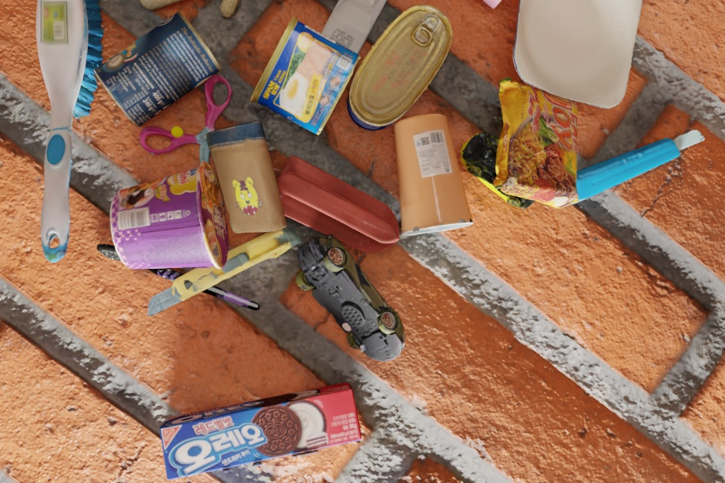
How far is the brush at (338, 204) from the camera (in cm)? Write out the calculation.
Edge pixels: (277, 177), (398, 240)
Real size parallel to the image plane ≈ 14.7 cm
Size in the image = √((398 - 277)² + (240 - 177)²) = 136 px
Focal length ≈ 710 px
Depth = focal length × real size / size in the image = 710 × 14.7 / 136 = 76.7 cm
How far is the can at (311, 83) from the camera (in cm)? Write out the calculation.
Edge pixels: (323, 36), (281, 115)
Real size parallel to the image plane ≈ 9.7 cm
Size in the image = √((323 - 281)² + (115 - 36)²) = 89 px
Depth = focal length × real size / size in the image = 710 × 9.7 / 89 = 77.4 cm
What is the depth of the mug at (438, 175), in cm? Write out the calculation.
Edge pixels: (421, 115), (437, 231)
Real size parallel to the image plane ≈ 12.8 cm
Size in the image = √((437 - 421)² + (231 - 115)²) = 117 px
Depth = focal length × real size / size in the image = 710 × 12.8 / 117 = 77.7 cm
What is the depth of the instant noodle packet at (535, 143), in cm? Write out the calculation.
Edge pixels: (540, 89), (535, 201)
Real size parallel to the image plane ≈ 12.2 cm
Size in the image = √((540 - 535)² + (201 - 89)²) = 112 px
Depth = focal length × real size / size in the image = 710 × 12.2 / 112 = 77.3 cm
